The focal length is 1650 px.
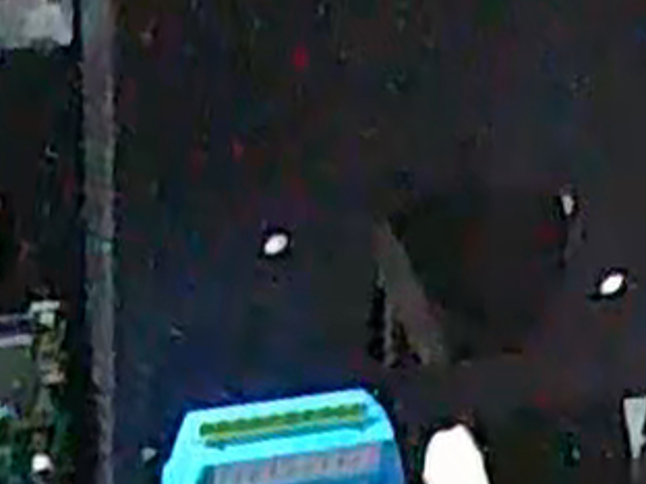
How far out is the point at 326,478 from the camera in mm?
470

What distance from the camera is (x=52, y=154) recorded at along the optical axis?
0.47m

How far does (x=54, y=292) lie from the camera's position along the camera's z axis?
0.49 metres

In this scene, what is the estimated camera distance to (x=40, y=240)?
19.36 inches

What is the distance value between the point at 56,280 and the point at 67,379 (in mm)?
33

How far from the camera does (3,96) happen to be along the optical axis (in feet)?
1.51

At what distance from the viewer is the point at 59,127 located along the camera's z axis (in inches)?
18.31

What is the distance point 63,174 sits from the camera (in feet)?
1.56

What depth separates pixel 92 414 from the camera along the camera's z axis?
513mm

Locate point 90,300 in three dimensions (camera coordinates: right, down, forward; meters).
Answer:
(-0.070, 0.018, 0.495)

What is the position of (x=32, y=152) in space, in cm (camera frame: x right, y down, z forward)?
(-8.4, -2.6, 47.1)

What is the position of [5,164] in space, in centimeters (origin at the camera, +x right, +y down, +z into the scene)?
(-9.3, -2.3, 47.7)

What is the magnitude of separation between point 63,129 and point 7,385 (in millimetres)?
87

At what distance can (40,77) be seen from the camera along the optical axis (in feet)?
1.50
